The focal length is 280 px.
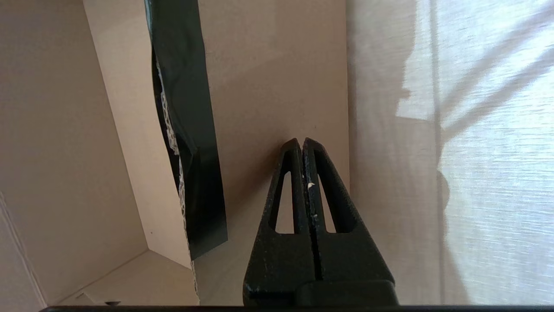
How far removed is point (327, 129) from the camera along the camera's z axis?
0.210 metres

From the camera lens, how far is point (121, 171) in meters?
0.343

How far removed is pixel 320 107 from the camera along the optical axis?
0.199 m

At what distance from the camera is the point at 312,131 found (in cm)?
19.6

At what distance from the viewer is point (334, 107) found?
21.4 centimetres
